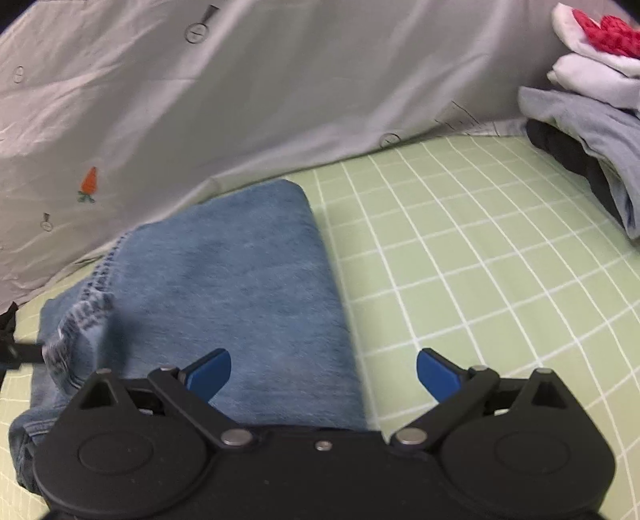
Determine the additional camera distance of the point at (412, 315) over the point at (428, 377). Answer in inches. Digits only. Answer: 3.8
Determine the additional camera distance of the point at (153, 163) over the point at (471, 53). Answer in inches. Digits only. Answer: 3.1
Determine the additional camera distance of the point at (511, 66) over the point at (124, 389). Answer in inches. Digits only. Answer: 7.6
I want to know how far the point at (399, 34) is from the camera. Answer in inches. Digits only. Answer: 9.9
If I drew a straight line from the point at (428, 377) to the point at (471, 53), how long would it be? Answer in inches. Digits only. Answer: 15.0
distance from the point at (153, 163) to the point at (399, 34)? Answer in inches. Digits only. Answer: 14.0
